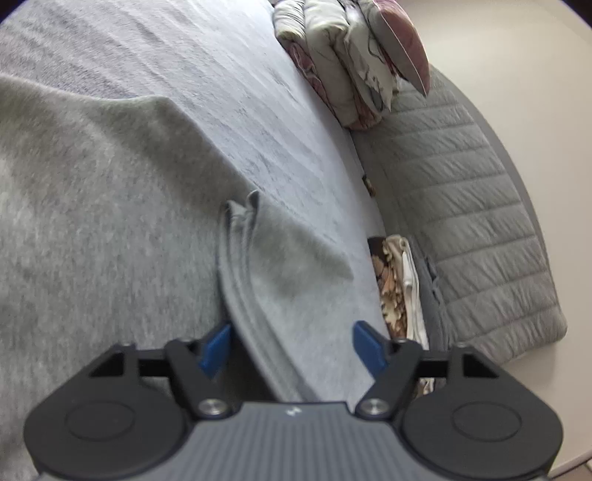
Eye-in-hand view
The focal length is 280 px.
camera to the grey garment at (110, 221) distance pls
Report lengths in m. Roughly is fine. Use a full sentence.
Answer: In camera coordinates, the grey garment at (110, 221) has a depth of 0.11 m.
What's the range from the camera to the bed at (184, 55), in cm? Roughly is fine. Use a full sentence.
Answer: From the lens, the bed at (184, 55) is about 22 cm away.
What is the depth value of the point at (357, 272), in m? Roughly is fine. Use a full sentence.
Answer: The z-distance from the camera to the point at (357, 272) is 0.48 m.
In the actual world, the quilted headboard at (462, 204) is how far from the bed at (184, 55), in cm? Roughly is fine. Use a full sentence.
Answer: The bed at (184, 55) lies at a distance from the quilted headboard at (462, 204) of about 98 cm.
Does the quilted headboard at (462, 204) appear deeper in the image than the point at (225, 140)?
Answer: Yes.
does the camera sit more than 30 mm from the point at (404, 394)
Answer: Yes.
